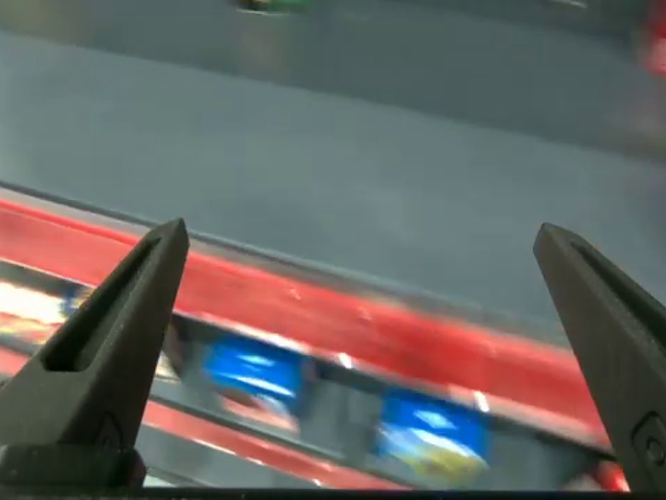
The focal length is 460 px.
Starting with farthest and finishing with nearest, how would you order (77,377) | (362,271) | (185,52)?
(185,52) > (362,271) > (77,377)

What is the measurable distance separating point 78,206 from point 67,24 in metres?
0.212

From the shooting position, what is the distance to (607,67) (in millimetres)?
335

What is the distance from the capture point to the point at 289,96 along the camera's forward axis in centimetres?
30.9

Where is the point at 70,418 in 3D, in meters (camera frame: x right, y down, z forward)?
(-0.038, 0.025, 0.066)

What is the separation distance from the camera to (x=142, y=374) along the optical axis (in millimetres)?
91

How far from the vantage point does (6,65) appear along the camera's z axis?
1.059ft

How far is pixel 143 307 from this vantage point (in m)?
0.092

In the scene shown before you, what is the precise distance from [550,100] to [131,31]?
32.1 cm

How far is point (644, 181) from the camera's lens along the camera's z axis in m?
0.265

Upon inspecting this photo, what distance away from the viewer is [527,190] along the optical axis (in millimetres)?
258

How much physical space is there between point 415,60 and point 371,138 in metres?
0.100

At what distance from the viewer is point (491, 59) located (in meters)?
0.342

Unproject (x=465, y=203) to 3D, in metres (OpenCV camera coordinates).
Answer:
(0.074, -0.026, 0.251)

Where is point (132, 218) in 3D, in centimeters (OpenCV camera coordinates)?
(-10.5, -1.6, 23.8)

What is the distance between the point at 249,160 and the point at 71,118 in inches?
4.83

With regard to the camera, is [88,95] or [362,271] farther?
[88,95]

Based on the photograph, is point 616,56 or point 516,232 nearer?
point 516,232

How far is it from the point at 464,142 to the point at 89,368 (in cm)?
25.7

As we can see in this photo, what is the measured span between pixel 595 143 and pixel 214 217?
0.784ft

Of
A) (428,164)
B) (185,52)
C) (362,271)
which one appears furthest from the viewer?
(185,52)

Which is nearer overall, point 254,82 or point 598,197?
point 598,197

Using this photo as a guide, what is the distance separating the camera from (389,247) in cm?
23.1
